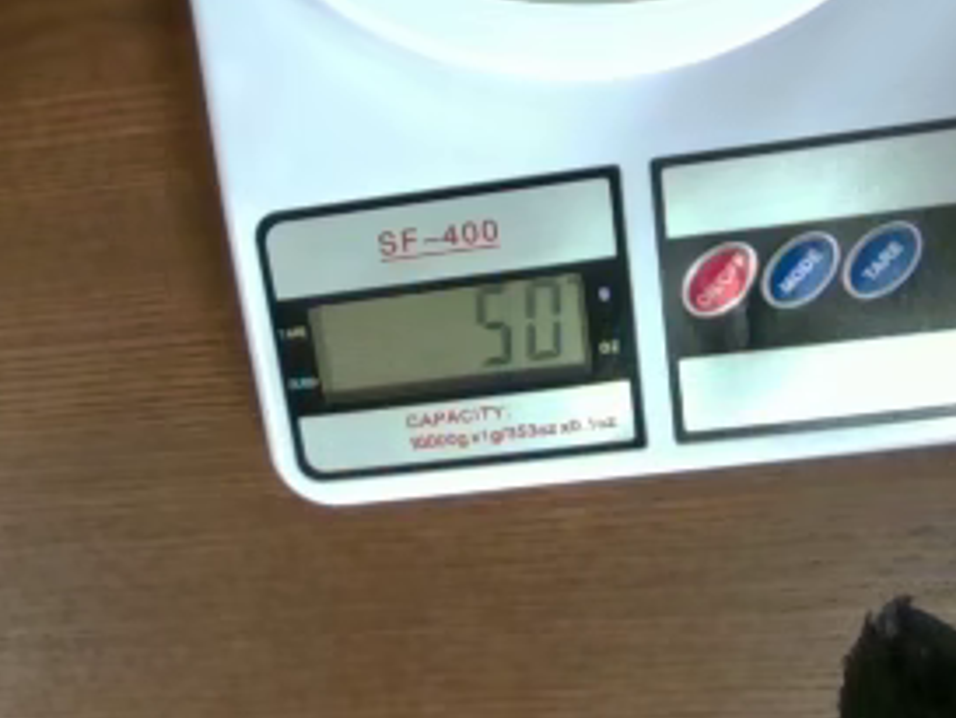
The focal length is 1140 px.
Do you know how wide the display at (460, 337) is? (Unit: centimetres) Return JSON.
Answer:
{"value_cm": 1.9}
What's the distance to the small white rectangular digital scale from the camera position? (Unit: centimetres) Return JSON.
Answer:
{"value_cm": 21.0}
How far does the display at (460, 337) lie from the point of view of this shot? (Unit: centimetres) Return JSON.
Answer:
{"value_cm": 21.9}
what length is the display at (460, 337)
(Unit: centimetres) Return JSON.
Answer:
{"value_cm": 5.2}
